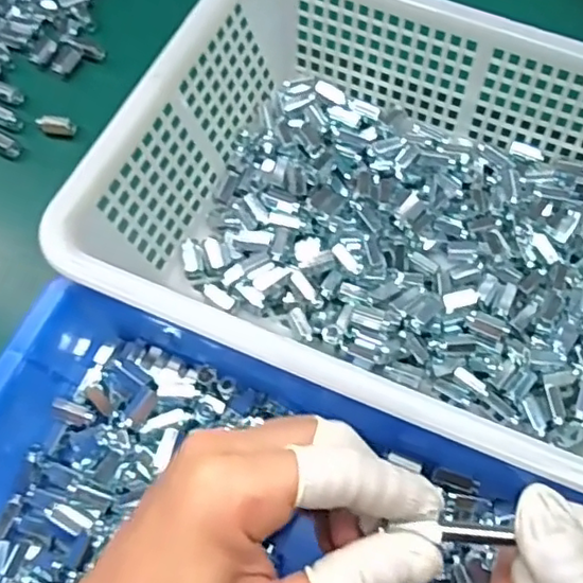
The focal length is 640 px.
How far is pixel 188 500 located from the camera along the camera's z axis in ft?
0.632

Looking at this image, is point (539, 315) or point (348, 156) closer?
point (539, 315)

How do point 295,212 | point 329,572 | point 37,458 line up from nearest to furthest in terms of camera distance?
point 329,572 < point 37,458 < point 295,212

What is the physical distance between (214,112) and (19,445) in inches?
8.32

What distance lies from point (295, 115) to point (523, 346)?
0.679ft

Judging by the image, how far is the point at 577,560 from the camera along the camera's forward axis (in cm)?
19.2

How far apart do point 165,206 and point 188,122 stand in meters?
0.050

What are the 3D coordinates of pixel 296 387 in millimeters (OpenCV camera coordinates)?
(4, 50, 336)

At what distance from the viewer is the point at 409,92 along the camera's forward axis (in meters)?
0.403

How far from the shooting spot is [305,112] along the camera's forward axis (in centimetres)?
41.4

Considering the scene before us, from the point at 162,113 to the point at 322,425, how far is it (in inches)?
8.24

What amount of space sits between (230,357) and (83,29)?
0.288 meters

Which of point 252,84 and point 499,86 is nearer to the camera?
point 499,86

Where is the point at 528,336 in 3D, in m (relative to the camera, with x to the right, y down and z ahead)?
(0.136, 0.026, 0.351)

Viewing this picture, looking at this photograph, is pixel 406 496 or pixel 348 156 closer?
pixel 406 496

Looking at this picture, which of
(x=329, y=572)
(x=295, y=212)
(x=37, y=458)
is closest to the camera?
(x=329, y=572)

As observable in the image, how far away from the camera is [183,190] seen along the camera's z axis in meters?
0.387

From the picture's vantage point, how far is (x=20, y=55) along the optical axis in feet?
1.539

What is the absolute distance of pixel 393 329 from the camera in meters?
0.361

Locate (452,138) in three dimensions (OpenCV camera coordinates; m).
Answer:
(0.107, -0.101, 0.408)

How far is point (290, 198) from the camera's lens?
39.0 cm

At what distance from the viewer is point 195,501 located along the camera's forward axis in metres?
0.191

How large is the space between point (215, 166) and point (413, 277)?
0.464ft
